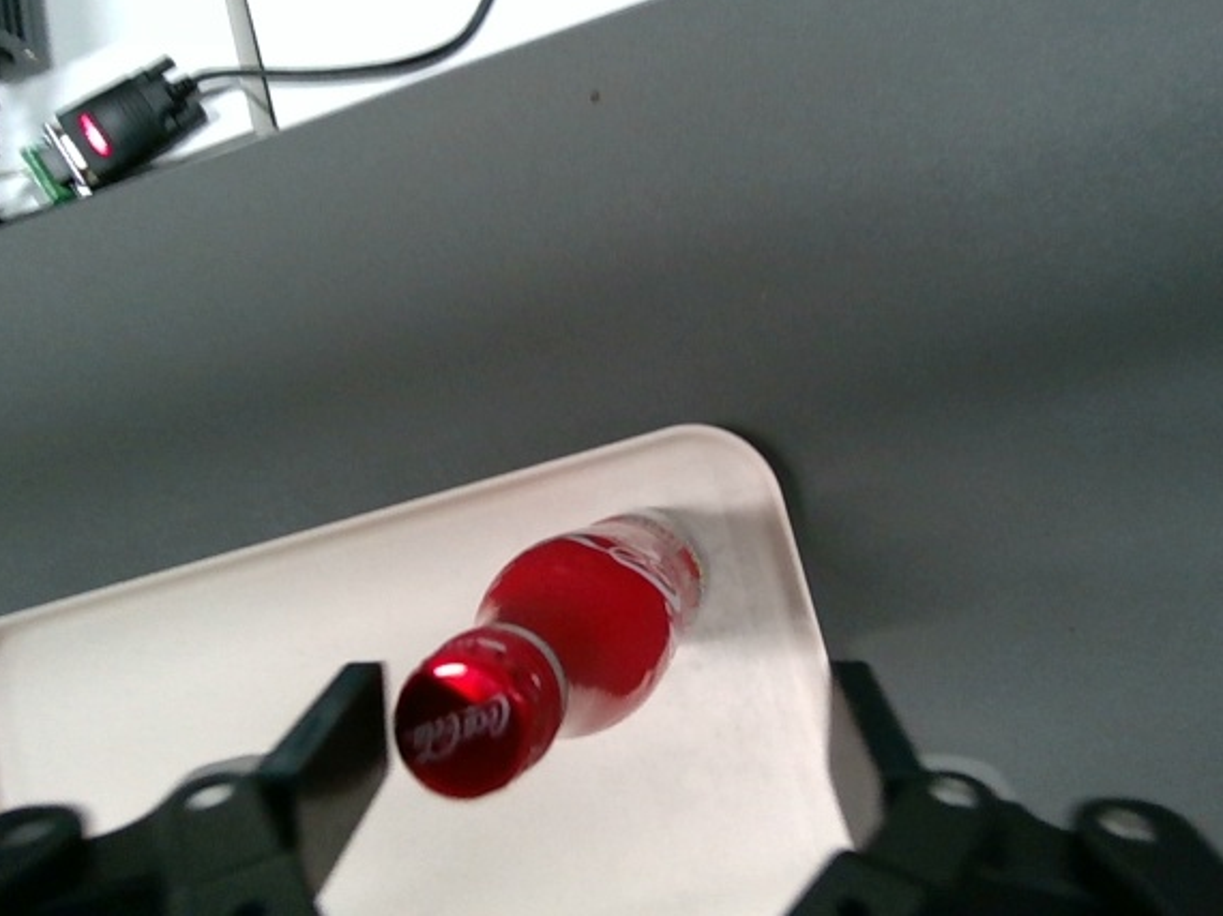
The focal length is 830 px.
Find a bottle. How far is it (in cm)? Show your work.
Location: (584, 614)
Edges: (487, 593), (616, 722)
Span in the image = √((616 - 487)² + (722 - 593)²) = 182 px
Physical span ≈ 4.0 cm
Distance = focal length × physical span / span in the image = 830 × 4.0 / 182 = 18.2 cm
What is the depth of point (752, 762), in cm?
31.6
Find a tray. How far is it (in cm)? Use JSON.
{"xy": [97, 696], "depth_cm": 35.5}
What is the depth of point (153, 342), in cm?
36.4
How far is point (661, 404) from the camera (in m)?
0.331
